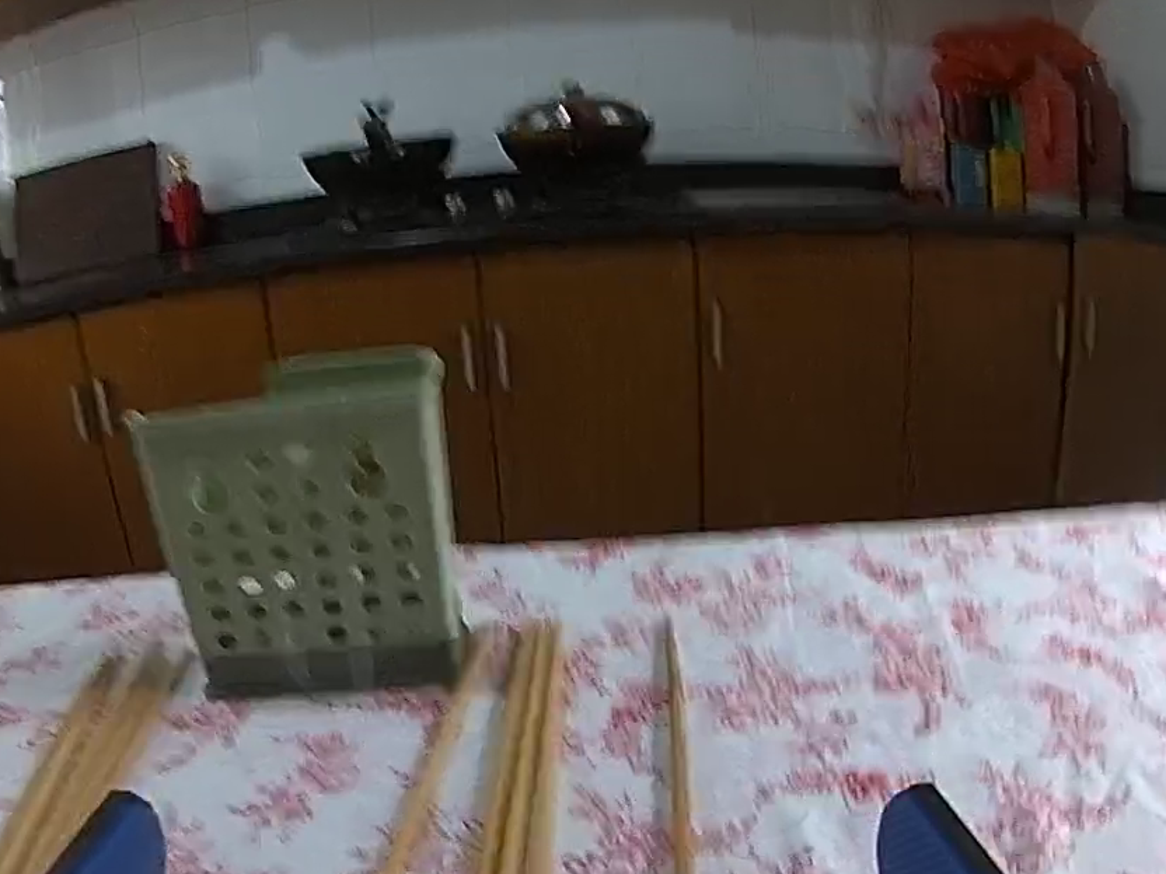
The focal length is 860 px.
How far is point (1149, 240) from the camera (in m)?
1.339
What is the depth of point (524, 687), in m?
0.380
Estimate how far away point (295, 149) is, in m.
1.784
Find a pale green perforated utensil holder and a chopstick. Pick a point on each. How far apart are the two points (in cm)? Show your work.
Pale green perforated utensil holder: at (299, 503), depth ≈ 34.9 cm
Chopstick: at (415, 813), depth ≈ 30.8 cm
Difference across the image ≈ 12.8 cm
Depth difference = 34.9 - 30.8 = 4.1 cm
Distance = sqrt(difference across the image^2 + depth difference^2) = sqrt(12.8^2 + 4.1^2) = 13.4 cm
